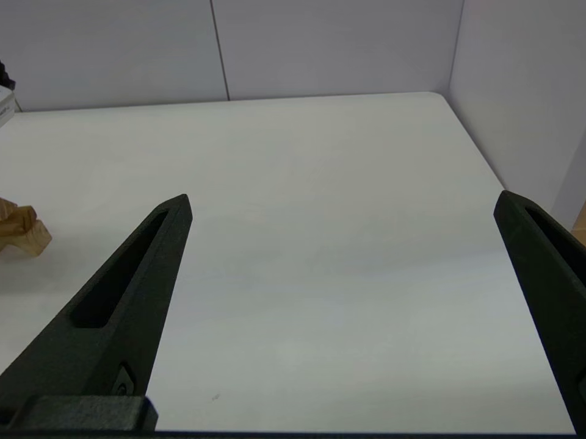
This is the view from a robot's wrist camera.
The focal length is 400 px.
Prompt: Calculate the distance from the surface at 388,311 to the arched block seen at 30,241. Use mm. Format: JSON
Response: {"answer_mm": 363}

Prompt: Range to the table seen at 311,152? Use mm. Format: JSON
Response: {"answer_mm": 549}

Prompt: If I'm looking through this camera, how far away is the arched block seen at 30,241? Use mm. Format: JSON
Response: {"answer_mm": 410}

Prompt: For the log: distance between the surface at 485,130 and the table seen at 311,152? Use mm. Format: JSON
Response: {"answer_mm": 234}

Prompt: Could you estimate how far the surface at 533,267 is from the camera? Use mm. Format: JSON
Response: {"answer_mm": 99}

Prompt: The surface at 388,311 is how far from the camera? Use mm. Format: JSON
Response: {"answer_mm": 330}

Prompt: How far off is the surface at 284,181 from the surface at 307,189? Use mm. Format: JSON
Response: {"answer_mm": 36}

